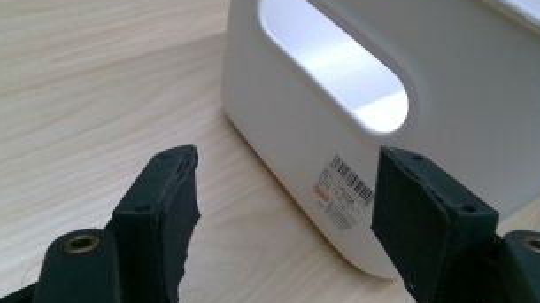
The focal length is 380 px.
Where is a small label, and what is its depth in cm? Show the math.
Location: (344, 194)
Edge pixels: (320, 174), (362, 215)
Span in pixels = √((362 - 320)² + (215 - 174)²) = 59 px
Real span ≈ 2.6 cm
Depth = focal length · real span / span in pixels = 380 · 2.6 / 59 = 16.7 cm
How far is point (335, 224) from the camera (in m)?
0.186
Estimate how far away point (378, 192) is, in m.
0.104
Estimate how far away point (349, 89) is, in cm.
28.4
